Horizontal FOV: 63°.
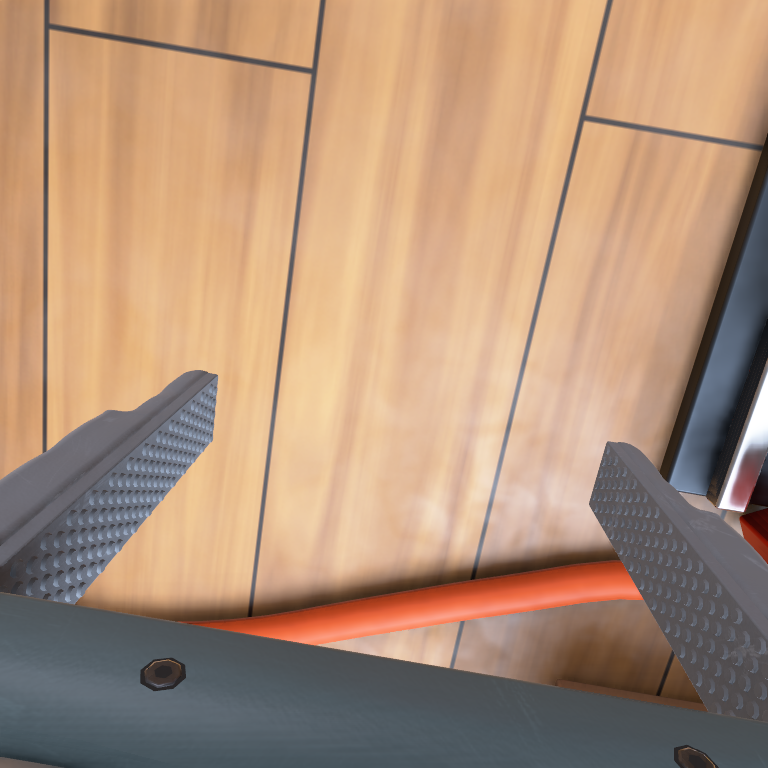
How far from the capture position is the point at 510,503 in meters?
0.328

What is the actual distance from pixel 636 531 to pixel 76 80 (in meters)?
0.294

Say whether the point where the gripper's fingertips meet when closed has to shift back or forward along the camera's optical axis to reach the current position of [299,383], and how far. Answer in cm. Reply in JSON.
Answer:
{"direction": "forward", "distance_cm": 10.8}

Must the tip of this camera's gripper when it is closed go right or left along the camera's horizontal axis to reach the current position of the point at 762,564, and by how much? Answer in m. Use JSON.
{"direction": "right", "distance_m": 0.076}

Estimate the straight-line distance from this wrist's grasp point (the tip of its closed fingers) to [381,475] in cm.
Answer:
12.4

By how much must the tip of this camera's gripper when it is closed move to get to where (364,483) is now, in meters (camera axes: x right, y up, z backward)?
(-0.018, -0.034, -0.122)

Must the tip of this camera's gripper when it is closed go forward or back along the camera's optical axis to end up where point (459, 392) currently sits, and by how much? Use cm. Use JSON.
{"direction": "forward", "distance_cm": 10.5}

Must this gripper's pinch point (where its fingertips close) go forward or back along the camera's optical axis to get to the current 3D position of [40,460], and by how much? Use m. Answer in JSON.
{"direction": "back", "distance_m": 0.079}

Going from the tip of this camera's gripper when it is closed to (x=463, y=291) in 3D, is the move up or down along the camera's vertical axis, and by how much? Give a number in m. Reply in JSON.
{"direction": "up", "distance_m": 0.063}

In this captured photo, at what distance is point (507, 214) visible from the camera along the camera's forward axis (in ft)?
0.941

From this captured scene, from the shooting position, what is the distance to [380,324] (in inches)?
11.98

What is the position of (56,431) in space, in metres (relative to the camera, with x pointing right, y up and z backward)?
(-0.174, -0.025, -0.329)

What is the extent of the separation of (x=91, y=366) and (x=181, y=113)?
133 mm

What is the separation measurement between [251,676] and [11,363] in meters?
0.310

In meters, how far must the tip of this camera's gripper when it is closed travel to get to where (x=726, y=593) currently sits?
0.105

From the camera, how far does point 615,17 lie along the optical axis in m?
0.262

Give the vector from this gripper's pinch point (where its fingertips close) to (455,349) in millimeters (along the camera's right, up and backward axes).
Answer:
(28, 36, -99)

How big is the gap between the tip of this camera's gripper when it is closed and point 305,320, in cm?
12.0

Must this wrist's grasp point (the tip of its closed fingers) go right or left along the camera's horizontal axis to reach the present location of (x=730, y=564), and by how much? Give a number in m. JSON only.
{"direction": "right", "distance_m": 0.067}

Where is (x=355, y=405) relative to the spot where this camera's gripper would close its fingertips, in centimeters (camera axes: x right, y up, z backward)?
(-2.2, 0.8, -11.0)
